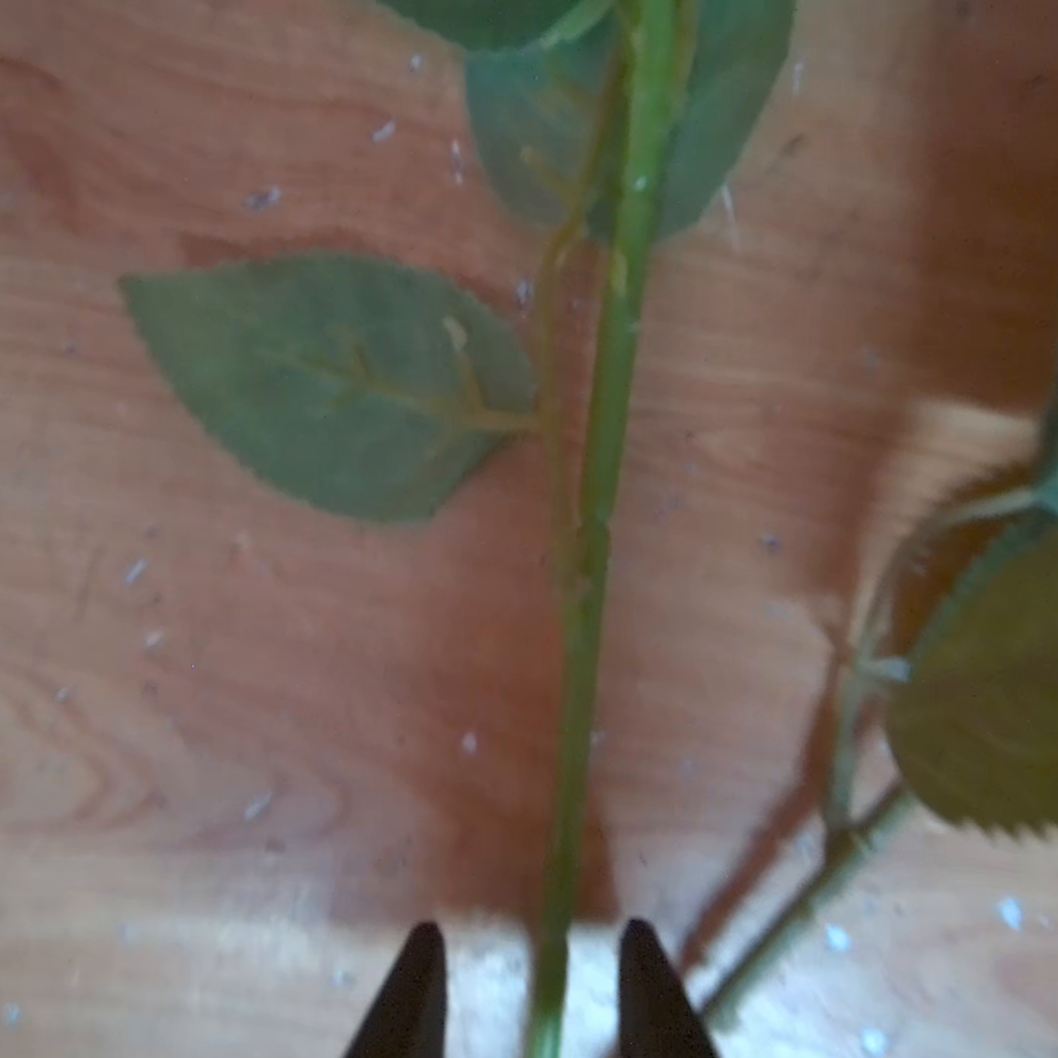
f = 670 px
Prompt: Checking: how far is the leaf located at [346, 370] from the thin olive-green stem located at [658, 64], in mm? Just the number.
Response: 54

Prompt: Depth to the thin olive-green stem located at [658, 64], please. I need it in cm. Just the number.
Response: 8.5

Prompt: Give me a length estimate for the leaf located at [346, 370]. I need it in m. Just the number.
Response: 0.050

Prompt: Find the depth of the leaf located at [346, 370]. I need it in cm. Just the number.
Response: 9.2

